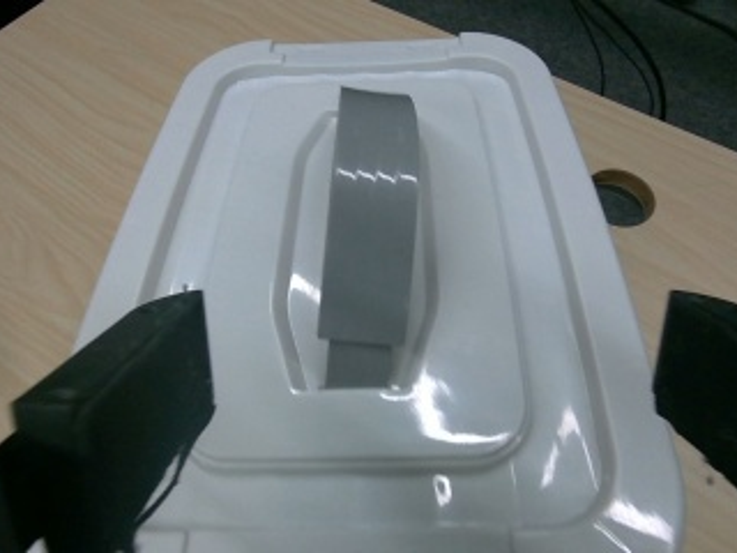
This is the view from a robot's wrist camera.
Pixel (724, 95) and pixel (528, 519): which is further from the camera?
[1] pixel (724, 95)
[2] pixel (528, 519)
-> 1
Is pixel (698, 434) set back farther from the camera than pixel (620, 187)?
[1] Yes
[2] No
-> 2
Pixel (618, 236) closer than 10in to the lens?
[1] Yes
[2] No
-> 2
